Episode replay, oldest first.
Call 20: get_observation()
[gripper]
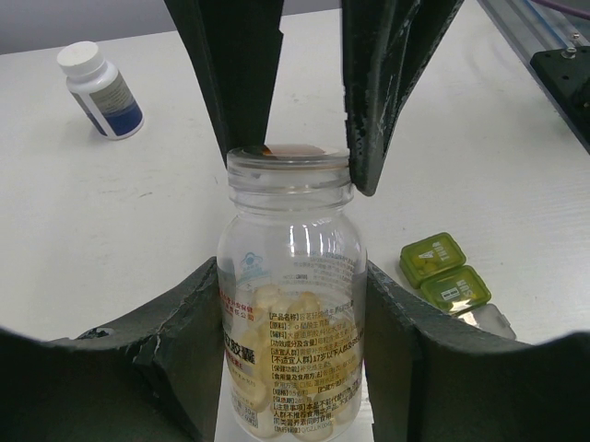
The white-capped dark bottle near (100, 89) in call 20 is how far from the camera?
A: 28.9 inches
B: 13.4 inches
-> B
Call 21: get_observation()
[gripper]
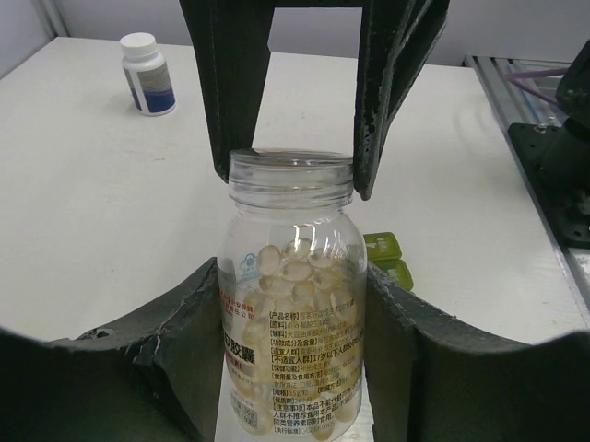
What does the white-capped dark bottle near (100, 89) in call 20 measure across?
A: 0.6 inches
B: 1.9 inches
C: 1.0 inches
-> B
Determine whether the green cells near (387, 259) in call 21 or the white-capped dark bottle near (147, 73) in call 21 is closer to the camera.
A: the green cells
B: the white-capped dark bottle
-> A
